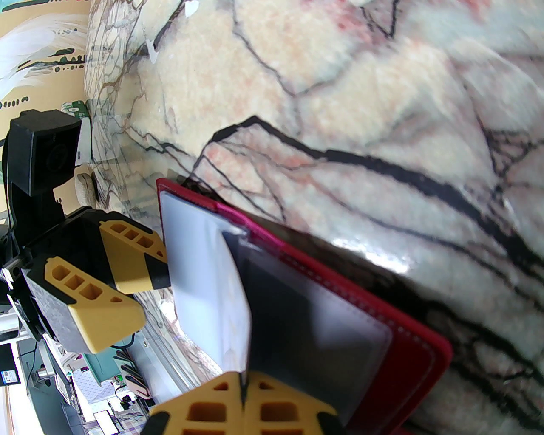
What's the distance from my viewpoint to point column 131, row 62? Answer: 19.1 cm
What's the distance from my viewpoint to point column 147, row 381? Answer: 59.6 cm
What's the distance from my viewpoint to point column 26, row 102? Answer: 47.3 cm
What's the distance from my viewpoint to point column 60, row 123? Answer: 13.1 cm
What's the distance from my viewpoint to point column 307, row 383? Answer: 8.5 cm
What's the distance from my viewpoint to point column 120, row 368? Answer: 66.8 cm
